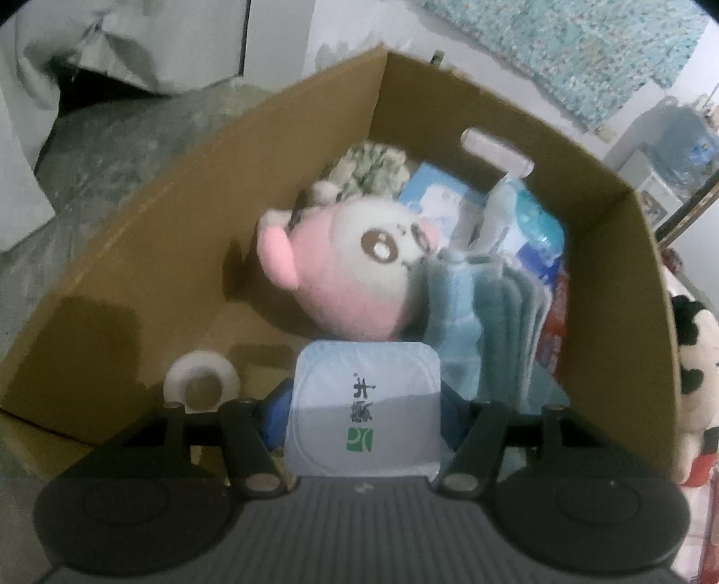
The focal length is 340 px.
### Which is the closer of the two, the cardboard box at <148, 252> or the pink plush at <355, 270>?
The cardboard box

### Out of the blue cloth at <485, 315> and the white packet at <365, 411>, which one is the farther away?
The blue cloth

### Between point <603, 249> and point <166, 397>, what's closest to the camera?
Point <166, 397>

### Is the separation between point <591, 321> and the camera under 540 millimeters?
Yes

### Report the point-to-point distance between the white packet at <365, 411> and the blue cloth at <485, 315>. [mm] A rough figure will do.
Around 99 millimeters

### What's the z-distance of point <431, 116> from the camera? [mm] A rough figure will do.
Around 292 millimeters

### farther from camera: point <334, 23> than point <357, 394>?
Yes

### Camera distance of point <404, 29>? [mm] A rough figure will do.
Around 1162 millimeters

